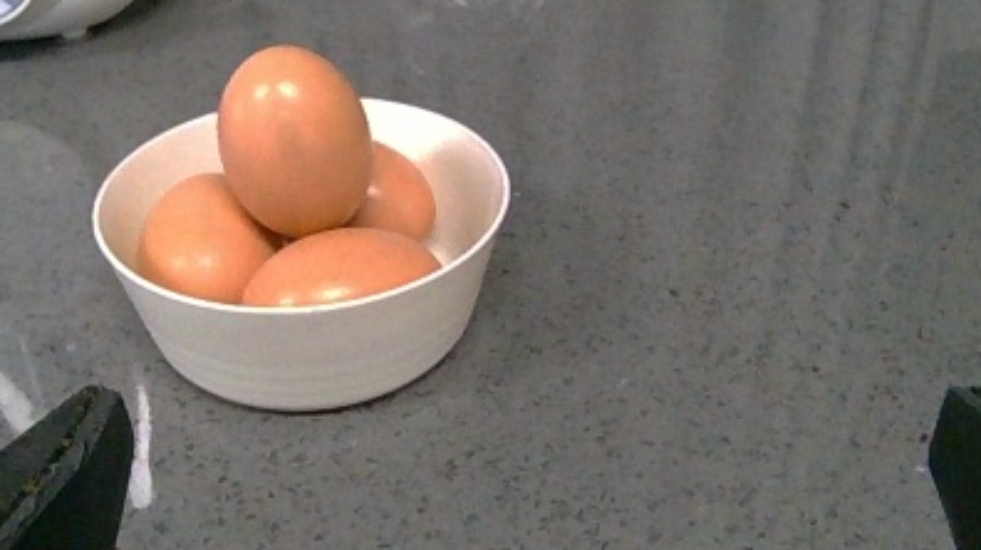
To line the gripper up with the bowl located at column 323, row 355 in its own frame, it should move 3.6 centimetres left and 9.3 centimetres down.
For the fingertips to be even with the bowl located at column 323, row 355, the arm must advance 12.2 centimetres.
